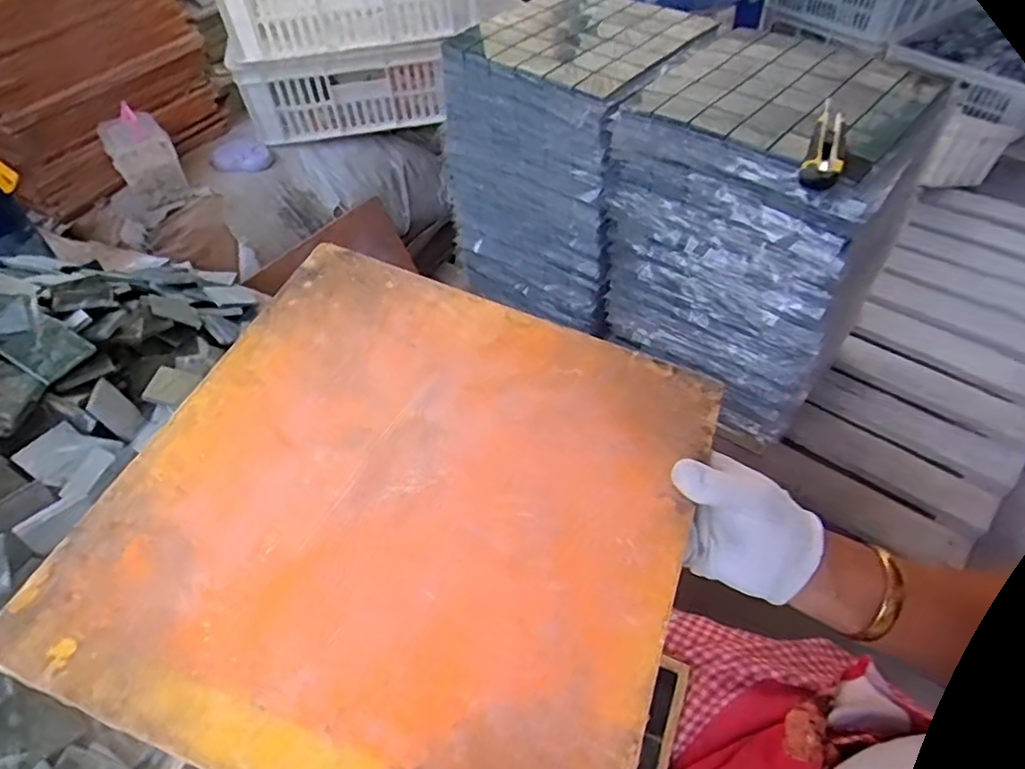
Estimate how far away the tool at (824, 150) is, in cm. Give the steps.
Edges: (831, 98), (800, 183)
Actual size across the line of sight ≈ 10.9 cm
Apparent size = sqrt((831 - 800)^2 + (183 - 98)^2) = 90 px
Focal length ≈ 630 px
Distance from the camera = focal length * actual size / apparent size = 630 * 10.9 / 90 = 76.3 cm
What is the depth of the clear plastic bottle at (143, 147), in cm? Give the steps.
Edges: (121, 101), (179, 194)
Actual size across the line of sight ≈ 17.6 cm
Apparent size = sqrt((179 - 121)^2 + (194 - 101)^2) = 110 px
Distance from the camera = focal length * actual size / apparent size = 630 * 17.6 / 110 = 100.8 cm
